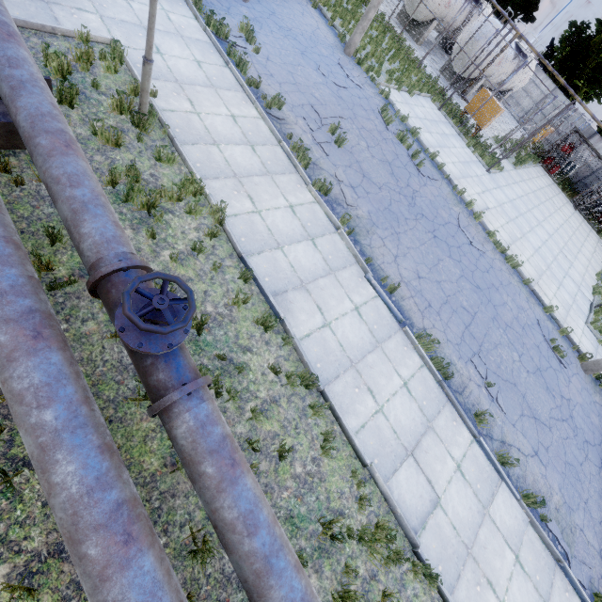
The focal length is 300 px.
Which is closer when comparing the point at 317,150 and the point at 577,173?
the point at 317,150

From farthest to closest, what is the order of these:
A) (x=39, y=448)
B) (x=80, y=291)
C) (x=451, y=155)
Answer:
1. (x=451, y=155)
2. (x=80, y=291)
3. (x=39, y=448)

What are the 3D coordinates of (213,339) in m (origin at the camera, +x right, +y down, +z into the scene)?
(-1.45, 0.64, 5.02)

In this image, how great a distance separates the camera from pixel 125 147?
584cm

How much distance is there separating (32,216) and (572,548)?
42.0 feet

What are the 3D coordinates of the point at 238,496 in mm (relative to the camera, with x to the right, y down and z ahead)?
(-636, 1986, 3062)

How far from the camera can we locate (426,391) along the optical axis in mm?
6969

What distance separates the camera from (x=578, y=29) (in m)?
27.8

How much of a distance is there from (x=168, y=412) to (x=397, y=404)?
479 centimetres

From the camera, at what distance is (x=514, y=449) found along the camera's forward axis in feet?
25.1

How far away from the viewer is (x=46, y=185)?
372cm

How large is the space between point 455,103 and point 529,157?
9849 millimetres

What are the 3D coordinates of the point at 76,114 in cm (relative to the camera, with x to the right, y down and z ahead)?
(-419, -349, 562)

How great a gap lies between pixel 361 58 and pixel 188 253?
16047 millimetres

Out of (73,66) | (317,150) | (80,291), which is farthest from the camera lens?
(317,150)

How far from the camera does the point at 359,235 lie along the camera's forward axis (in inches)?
331

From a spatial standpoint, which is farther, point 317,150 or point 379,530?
point 317,150

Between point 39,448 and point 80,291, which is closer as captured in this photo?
point 39,448

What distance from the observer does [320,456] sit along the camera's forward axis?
16.5 ft

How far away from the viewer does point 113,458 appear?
9.18 feet

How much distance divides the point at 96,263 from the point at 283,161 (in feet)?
20.0

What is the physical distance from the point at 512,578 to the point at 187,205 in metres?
9.48

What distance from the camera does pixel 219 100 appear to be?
7980 millimetres
